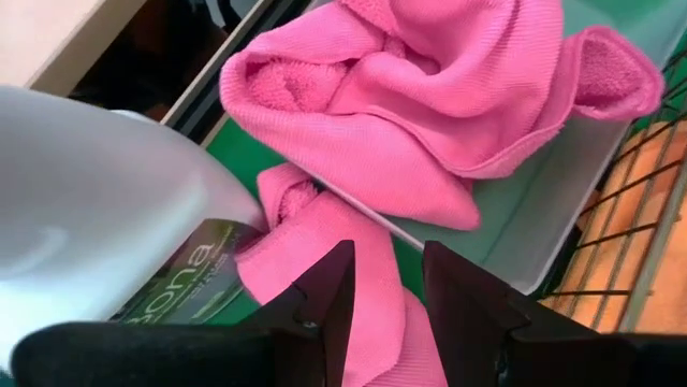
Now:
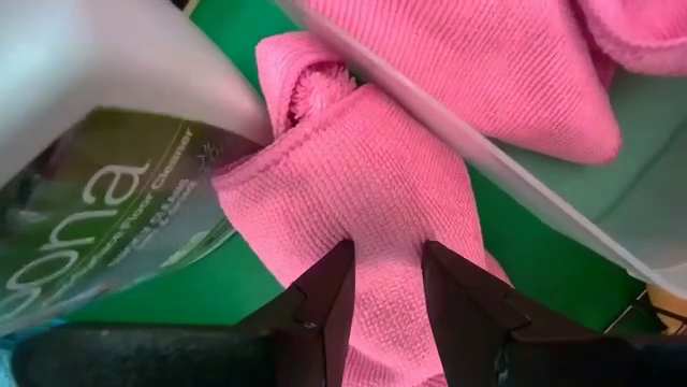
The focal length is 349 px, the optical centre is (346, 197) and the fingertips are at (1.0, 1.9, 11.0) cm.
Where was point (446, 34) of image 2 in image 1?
[363, 169]
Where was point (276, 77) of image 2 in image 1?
[270, 195]
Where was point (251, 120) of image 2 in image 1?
[258, 218]
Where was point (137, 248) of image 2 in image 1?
[191, 297]
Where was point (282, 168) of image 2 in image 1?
[275, 246]
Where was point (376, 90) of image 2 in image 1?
[329, 195]
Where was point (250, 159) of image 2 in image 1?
[258, 242]
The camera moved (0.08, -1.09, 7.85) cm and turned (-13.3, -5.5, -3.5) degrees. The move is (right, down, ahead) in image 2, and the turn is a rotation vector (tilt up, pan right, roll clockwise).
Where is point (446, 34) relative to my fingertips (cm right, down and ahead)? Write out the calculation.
In image 1: (363, 169)
Lens distortion: small
Without the rotation = (363, 169) rotated by (13.3, 5.5, 3.5) degrees = (403, 86)
Shift in y = 86 - 34 = 52 px
Pixels from centre = 86 - 197 = -111 px
Depth = (focal length * move down - pixels from centre * move ahead) / shift = (349 * (-1.09) - (-111) * 7.85) / 52 = (-380.41 - (-871.35)) / 52 = 490.94 / 52 = 9.4 cm
Right of the camera = (x - centre x) * depth / focal length = (446 - 346) * 9.4 / 349 = 2.7 cm
Down from the camera = (y - centre y) * depth / focal length = (34 - 197) * 9.4 / 349 = -4.4 cm
Offset = (right, down, depth) - fingertips = (2.7, -4.4, 9.4) - (1.0, 1.9, 11.0) = (1.7, -6.3, -1.6) cm
Would the fingertips close on that exact spot? no
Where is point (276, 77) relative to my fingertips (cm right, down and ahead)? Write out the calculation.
In image 1: (270, 195)
Lens distortion: small
Without the rotation = (270, 195) rotated by (13.3, 5.5, 3.5) degrees = (306, 109)
Shift in y = 109 - 77 = 32 px
Pixels from centre = 109 - 197 = -88 px
Depth = (focal length * move down - pixels from centre * move ahead) / shift = (349 * (-1.09) - (-88) * 7.85) / 32 = (-380.41 - (-690.8)) / 32 = 310.39 / 32 = 9.7 cm
Right of the camera = (x - centre x) * depth / focal length = (276 - 346) * 9.7 / 349 = -1.9 cm
Down from the camera = (y - centre y) * depth / focal length = (77 - 197) * 9.7 / 349 = -3.3 cm
Offset = (right, down, depth) - fingertips = (-1.9, -3.3, 9.7) - (1.0, 1.9, 11.0) = (-2.9, -5.2, -1.3) cm
Would the fingertips close on that exact spot? no
